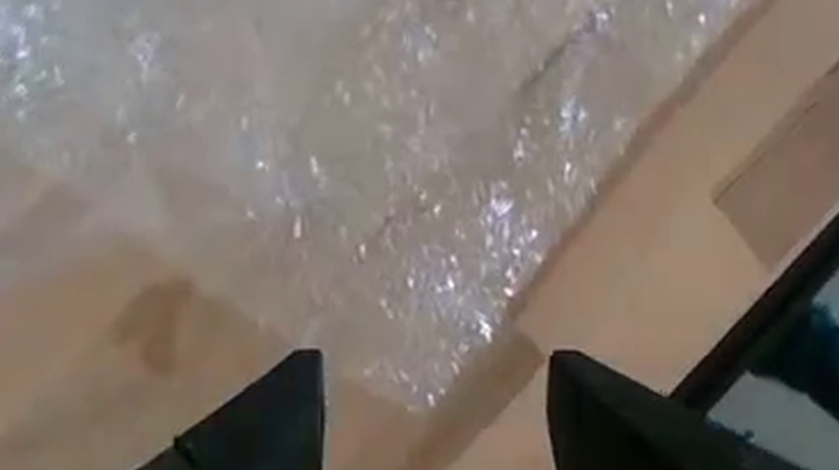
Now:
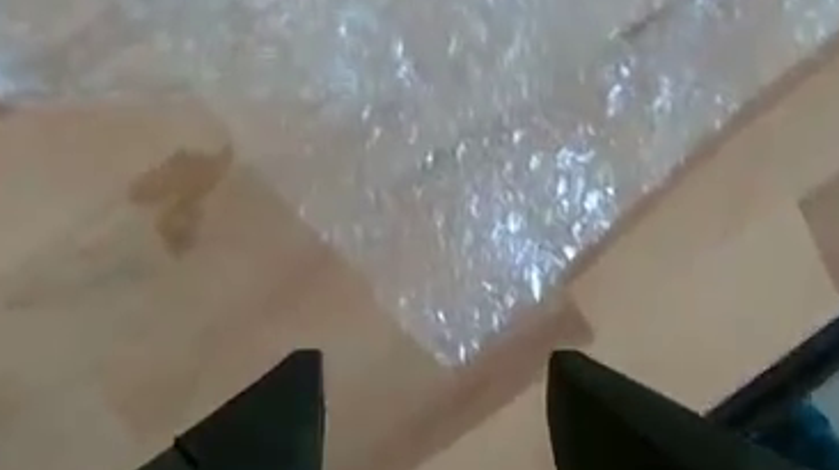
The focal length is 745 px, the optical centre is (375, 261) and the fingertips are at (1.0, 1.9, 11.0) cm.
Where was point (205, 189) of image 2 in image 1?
[173, 319]
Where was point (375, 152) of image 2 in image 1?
[313, 256]
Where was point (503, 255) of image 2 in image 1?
[448, 312]
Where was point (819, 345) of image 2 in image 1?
[754, 319]
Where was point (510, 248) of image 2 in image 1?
[453, 304]
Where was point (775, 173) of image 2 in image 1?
[685, 179]
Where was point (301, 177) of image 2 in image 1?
[254, 293]
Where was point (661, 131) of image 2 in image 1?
[569, 170]
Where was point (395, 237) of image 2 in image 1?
[347, 322]
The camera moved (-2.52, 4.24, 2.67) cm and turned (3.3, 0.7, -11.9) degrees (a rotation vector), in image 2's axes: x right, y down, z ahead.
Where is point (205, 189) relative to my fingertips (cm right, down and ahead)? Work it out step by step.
Match in image 1: (173, 319)
Lens distortion: small
Without the rotation = (173, 319) rotated by (-3.3, -0.7, 11.9) degrees = (150, 318)
Shift in y = 318 − 189 = 129 px
Pixels from centre = 318 − 261 = 57 px
Depth = (focal length × move down − pixels from centre × move ahead) / shift = (745 × 4.24 − 57 × 2.67) / 129 = (3158.8 − 152.19) / 129 = 3006.61 / 129 = 23.3 cm
Right of the camera = (x − centre x) × depth / focal length = (205 − 375) × 23.3 / 745 = -5.3 cm
Down from the camera = (y − centre y) × depth / focal length = (189 − 261) × 23.3 / 745 = -2.3 cm
From the fingertips = (right, down, depth) − fingertips = (-5.3, -2.3, 23.3) − (1.0, 1.9, 11.0) = (-6.3, -4.2, 12.3) cm
Would the fingertips close on that exact spot? no
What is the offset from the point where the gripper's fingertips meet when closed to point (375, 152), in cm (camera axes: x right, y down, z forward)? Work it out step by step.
Match in image 1: (313, 256)
Lens distortion: small
Without the rotation = (313, 256) rotated by (-3.3, -0.7, 11.9) degrees = (302, 285)
Shift in y = 285 − 152 = 133 px
Pixels from centre = 285 − 261 = 24 px
Depth = (focal length × move down − pixels from centre × move ahead) / shift = (745 × 4.24 − 24 × 2.67) / 133 = (3158.8 − 64.08) / 133 = 3094.72 / 133 = 23.3 cm
Right of the camera = (x − centre x) × depth / focal length = (375 − 375) × 23.3 / 745 = 0.0 cm
Down from the camera = (y − centre y) × depth / focal length = (152 − 261) × 23.3 / 745 = -3.4 cm
From the fingertips = (right, down, depth) − fingertips = (0.0, -3.4, 23.3) − (1.0, 1.9, 11.0) = (-1.0, -5.3, 12.3) cm
Would the fingertips close on that exact spot? no
